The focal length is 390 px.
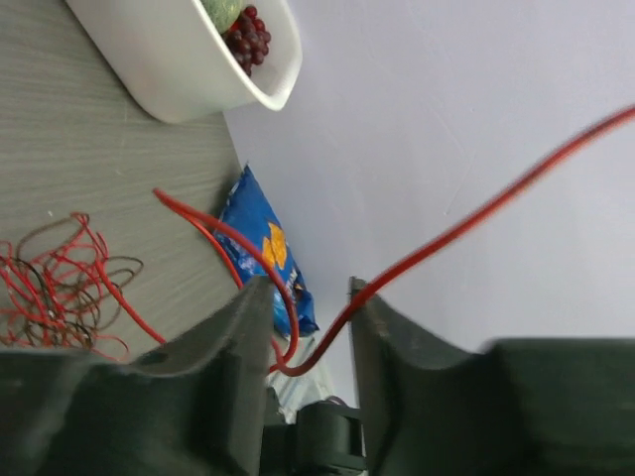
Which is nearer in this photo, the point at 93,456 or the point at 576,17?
the point at 93,456

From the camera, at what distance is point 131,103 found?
440 millimetres

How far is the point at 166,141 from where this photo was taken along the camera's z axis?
48.4cm

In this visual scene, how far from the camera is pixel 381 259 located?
2.306ft

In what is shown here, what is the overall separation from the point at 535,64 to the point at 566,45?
4.6 centimetres

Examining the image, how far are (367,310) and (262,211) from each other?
0.51 meters

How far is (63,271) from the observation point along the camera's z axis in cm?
31.3

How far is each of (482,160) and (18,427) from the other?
67.5 cm

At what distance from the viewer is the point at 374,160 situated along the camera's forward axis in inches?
26.18

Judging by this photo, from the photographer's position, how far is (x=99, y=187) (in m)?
0.37

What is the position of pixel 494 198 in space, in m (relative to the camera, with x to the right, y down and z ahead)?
(0.287, -0.068, 0.632)

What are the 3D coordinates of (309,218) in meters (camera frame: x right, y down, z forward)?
(-0.017, -0.040, 0.717)

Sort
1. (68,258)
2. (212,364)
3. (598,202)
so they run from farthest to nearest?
(598,202) → (68,258) → (212,364)

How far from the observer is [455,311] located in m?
0.69

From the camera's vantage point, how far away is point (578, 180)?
59.9 cm

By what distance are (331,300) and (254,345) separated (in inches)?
25.41

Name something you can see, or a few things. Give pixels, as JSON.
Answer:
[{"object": "red cable", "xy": [446, 234]}]

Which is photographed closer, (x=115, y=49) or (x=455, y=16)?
(x=115, y=49)
